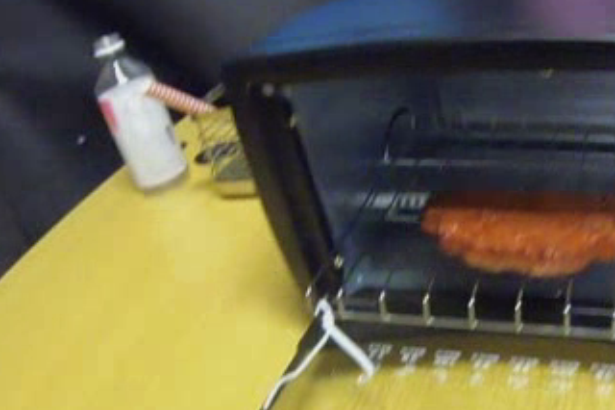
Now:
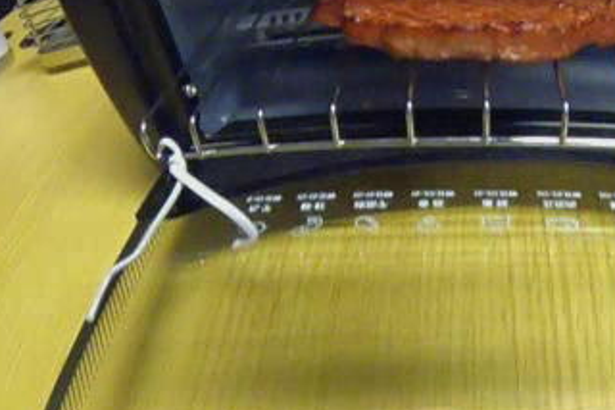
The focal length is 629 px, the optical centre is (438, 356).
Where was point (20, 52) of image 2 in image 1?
[195, 169]
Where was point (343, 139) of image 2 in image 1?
[431, 318]
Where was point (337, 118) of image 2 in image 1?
[428, 304]
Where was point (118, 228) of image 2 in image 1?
[283, 349]
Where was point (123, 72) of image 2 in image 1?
[295, 248]
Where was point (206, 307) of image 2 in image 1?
out of view
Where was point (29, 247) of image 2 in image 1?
[210, 348]
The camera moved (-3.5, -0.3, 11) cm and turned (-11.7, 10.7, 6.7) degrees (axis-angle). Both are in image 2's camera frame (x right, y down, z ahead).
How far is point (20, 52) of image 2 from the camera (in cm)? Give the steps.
Match in image 1: (195, 169)
Lens distortion: too large to triangulate
Depth ≈ 39.8 cm
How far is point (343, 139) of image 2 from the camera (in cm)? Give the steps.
Match in image 1: (431, 318)
Lens distortion: too large to triangulate
Depth ≈ 19.2 cm
